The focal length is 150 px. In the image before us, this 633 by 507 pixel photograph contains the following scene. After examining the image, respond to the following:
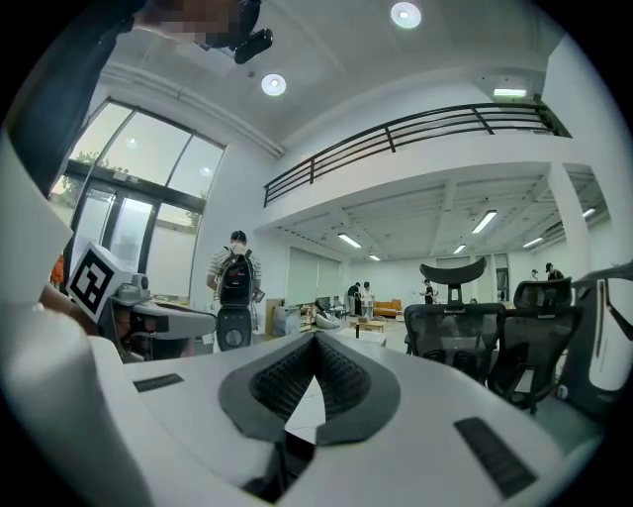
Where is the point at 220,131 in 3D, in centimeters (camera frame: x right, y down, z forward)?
(-230.2, -300.6, 252.4)

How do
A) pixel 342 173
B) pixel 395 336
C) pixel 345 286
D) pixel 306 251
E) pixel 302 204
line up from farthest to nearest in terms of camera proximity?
pixel 345 286
pixel 306 251
pixel 395 336
pixel 302 204
pixel 342 173

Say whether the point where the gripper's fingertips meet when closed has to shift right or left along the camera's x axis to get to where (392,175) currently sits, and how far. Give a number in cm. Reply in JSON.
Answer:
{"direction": "right", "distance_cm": 94.3}

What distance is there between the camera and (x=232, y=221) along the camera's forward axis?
2.929m

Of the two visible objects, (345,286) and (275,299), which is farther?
(345,286)

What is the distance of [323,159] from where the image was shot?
2498mm

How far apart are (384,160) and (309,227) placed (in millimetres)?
2396

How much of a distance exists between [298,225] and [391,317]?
16.602 feet

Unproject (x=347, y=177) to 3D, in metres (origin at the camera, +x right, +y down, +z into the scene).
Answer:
(0.443, -1.167, 1.997)

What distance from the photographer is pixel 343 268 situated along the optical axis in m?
6.321

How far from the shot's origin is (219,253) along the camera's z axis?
4.259ft

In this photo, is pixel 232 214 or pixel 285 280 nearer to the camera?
pixel 232 214

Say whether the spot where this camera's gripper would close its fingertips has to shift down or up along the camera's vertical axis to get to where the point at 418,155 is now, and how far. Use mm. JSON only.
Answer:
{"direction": "up", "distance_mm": 1303}

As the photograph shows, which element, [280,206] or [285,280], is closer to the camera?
[280,206]

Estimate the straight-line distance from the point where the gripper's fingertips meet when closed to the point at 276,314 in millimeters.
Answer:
3840

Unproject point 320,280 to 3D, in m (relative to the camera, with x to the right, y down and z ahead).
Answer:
(0.137, 0.831, 5.376)

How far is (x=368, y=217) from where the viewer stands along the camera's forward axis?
3058mm

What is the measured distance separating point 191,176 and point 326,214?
9.782 feet

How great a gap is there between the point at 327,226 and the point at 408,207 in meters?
1.866

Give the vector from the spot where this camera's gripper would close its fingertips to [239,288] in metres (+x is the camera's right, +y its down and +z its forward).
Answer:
(-0.682, 0.221, 1.124)

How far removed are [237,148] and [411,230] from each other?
190.32 inches

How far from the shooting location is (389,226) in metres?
3.363

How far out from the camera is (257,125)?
109.95 inches

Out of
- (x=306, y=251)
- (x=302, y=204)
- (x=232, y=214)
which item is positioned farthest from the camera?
(x=306, y=251)

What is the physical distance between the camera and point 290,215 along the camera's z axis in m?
2.670

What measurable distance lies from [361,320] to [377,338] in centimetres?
208.3

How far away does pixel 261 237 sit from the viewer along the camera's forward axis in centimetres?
347.7
